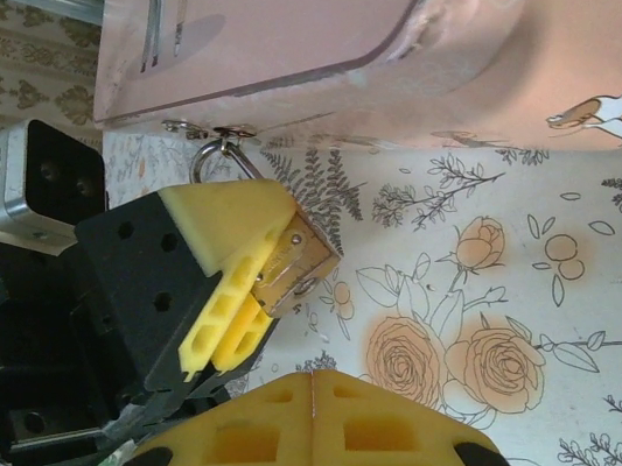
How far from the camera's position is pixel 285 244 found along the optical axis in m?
0.147

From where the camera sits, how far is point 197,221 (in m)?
0.134

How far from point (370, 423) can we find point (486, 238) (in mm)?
95

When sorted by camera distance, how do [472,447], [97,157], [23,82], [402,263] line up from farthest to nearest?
1. [23,82]
2. [97,157]
3. [402,263]
4. [472,447]

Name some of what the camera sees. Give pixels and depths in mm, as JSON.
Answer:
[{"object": "padlock", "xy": [299, 258], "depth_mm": 145}]

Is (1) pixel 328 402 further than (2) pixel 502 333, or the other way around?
(2) pixel 502 333

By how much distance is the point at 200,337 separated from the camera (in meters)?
0.138

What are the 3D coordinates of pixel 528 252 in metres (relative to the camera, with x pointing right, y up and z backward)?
(0.065, -0.006, -0.137)

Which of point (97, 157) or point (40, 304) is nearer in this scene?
point (40, 304)

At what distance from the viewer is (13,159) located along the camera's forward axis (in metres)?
0.166

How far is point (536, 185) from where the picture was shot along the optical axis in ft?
0.447

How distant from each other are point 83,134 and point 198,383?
662 mm

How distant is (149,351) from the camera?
4.97 inches

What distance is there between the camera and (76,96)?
0.705 metres

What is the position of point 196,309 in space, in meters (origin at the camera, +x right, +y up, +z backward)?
(-0.032, -0.021, -0.128)

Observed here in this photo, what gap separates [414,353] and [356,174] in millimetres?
79

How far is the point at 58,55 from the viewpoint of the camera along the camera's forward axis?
0.702m

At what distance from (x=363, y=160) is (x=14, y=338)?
142mm
